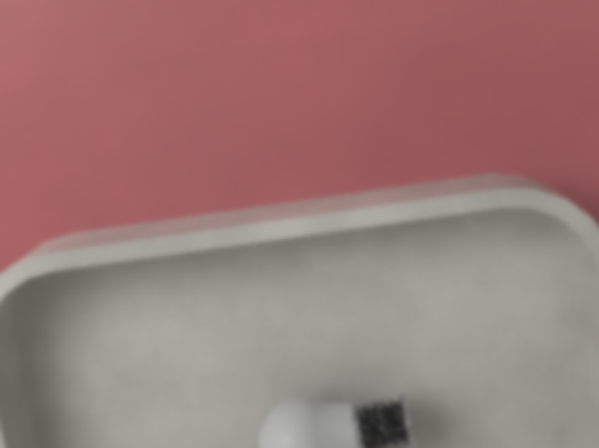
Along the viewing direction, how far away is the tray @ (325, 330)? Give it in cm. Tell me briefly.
Looks like 27.2 centimetres.
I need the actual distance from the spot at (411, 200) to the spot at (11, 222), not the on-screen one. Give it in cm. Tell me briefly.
That's roughly 13.1 centimetres.
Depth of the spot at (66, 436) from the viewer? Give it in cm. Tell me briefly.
I'd say 28.5 centimetres.
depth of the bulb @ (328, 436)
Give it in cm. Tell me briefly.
Depth: 25.6 centimetres.
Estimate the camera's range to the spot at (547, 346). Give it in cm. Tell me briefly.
27.0 centimetres or so.
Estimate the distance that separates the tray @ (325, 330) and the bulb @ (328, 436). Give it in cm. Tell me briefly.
approx 3.4 centimetres
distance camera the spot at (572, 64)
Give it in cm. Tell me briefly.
The camera is 25.1 centimetres from the spot at (572, 64).
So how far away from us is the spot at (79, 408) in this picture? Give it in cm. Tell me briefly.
Depth: 28.3 centimetres.
